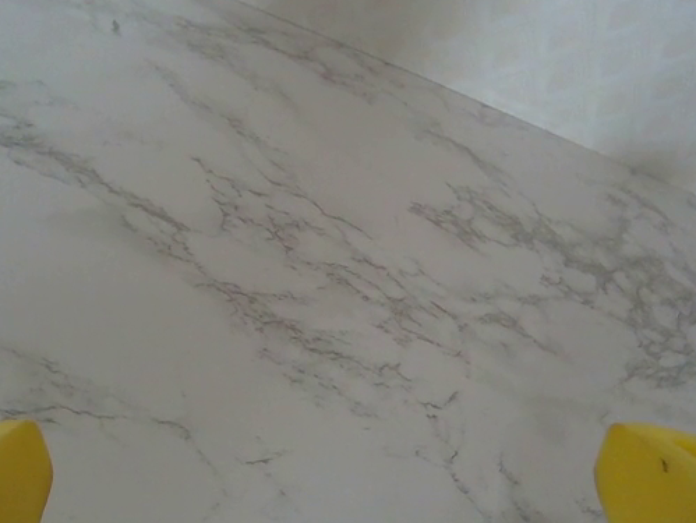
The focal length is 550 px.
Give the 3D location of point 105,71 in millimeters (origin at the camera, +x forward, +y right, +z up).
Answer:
(330, -149, 117)

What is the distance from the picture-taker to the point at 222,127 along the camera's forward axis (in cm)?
35.0

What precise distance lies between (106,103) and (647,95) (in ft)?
1.58

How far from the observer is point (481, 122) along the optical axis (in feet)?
1.68

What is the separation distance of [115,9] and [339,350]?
27.6 centimetres

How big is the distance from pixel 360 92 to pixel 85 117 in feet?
0.72

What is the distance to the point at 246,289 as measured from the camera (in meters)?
0.29

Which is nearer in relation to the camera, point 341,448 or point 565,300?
point 341,448

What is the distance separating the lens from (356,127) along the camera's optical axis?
417 mm

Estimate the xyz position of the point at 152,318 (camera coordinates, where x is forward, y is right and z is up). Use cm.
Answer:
(25.7, -9.4, -2.8)

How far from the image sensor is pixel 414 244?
14.77 inches

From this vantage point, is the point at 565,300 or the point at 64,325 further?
the point at 565,300

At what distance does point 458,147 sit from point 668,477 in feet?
1.35

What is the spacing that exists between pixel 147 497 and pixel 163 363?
59 millimetres

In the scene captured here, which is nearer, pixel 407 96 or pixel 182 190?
pixel 182 190

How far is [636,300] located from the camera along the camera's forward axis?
46.7cm

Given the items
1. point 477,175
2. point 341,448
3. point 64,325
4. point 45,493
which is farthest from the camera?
point 477,175

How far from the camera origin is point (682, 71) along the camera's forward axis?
1.688 ft

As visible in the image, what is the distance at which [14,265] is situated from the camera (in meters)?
0.24

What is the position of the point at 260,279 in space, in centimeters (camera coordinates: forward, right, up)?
(29.9, -4.9, -1.0)

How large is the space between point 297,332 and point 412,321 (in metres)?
0.08

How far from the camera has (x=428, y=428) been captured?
0.30m

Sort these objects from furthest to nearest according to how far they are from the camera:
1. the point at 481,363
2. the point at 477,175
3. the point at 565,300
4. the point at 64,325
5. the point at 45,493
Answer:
the point at 477,175 → the point at 565,300 → the point at 481,363 → the point at 64,325 → the point at 45,493
